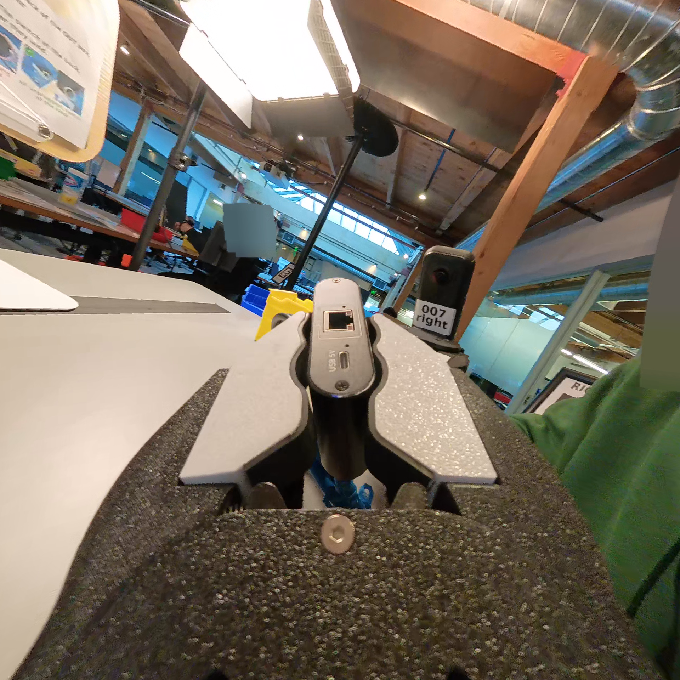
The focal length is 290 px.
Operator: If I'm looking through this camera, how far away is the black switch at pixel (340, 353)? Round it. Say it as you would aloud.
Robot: four inches
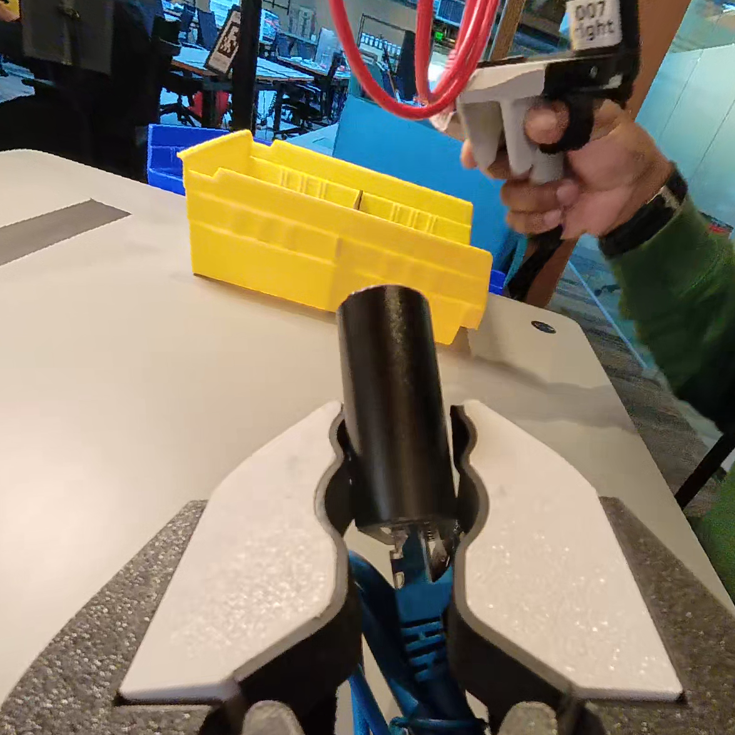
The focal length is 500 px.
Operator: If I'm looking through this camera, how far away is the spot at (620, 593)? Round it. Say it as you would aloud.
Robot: three inches
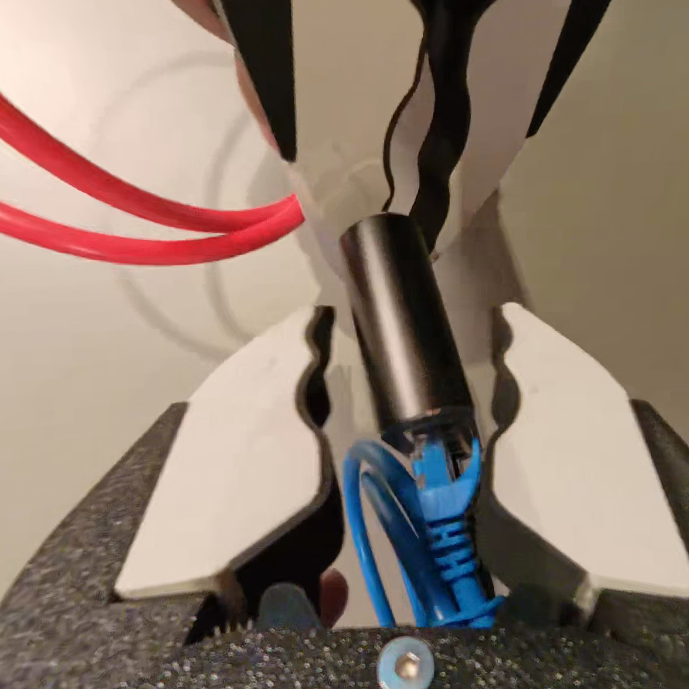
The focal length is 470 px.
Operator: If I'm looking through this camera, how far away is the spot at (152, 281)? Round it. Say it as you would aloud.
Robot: nine inches
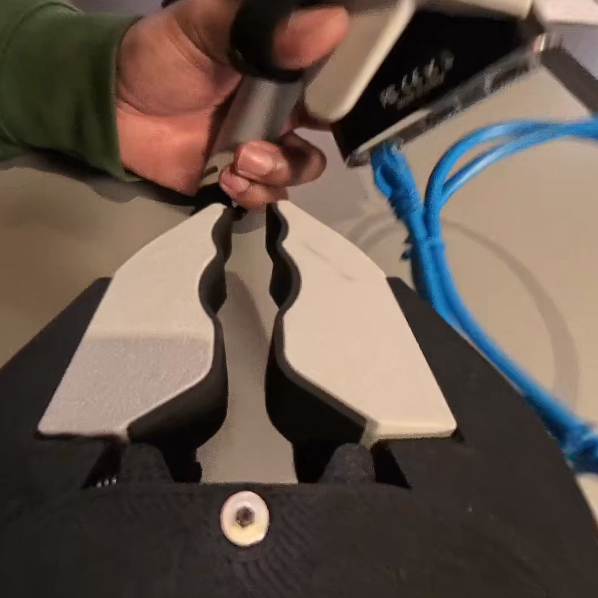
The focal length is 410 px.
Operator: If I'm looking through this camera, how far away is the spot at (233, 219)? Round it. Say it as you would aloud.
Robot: eight inches
